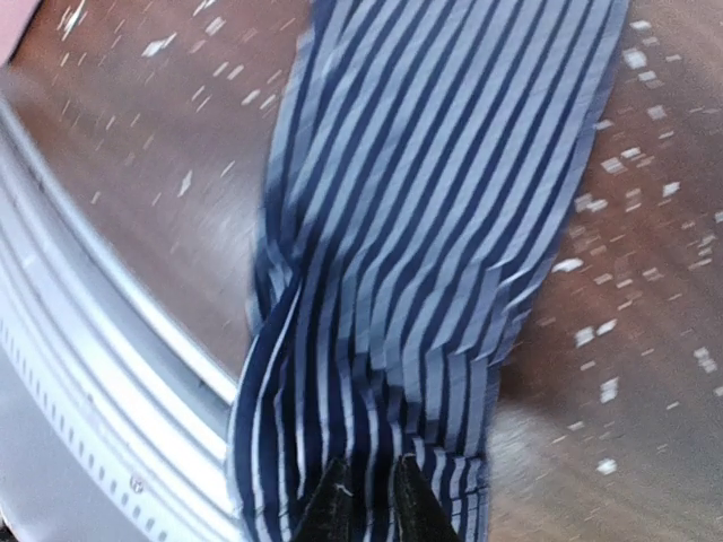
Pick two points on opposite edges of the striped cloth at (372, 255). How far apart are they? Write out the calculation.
Real size ≈ 9.3 cm
Opposite edges: (262, 232), (536, 291)
Size in the image = √((536 − 262)² + (291 − 232)²) = 280 px
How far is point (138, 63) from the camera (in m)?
0.144
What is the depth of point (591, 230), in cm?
10.5
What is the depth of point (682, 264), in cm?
9.7
